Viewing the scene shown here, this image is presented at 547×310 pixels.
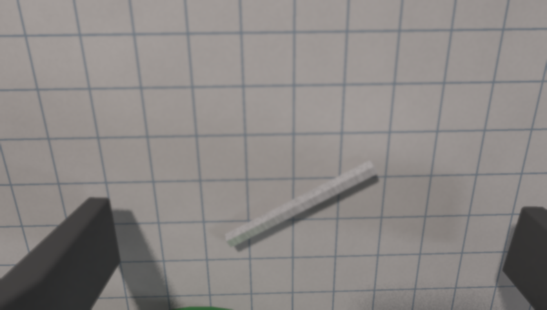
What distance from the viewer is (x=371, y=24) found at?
90 mm

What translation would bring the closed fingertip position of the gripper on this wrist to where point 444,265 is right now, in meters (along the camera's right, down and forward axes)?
(0.041, 0.012, 0.014)

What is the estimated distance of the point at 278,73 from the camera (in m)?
0.093

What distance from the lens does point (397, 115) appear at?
9.8 centimetres

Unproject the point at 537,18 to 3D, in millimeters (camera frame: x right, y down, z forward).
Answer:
(64, -33, 90)

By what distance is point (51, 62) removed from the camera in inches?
3.57

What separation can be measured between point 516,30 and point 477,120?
0.023 m

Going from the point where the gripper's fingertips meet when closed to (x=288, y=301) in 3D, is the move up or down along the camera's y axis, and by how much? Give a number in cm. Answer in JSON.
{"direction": "down", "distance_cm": 2.4}

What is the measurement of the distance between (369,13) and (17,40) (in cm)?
8.4

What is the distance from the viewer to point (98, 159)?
0.099m

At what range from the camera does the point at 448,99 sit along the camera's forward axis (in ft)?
0.316

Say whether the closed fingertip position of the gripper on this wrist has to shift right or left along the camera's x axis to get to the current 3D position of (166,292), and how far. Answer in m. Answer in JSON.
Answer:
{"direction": "left", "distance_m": 0.043}

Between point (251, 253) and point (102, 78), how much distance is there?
0.204ft

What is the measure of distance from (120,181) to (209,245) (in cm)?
3.0

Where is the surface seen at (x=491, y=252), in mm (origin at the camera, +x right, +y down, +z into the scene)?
(65, 29, 113)

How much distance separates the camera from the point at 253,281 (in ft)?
0.373

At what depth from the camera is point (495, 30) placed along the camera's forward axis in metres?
0.091

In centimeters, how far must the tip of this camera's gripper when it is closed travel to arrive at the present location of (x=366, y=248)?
2.2

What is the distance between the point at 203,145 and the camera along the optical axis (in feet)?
0.324

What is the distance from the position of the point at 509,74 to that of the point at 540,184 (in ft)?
0.112

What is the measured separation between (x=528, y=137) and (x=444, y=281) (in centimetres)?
4.9

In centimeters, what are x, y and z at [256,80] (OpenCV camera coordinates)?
(-0.4, -1.9, 9.3)
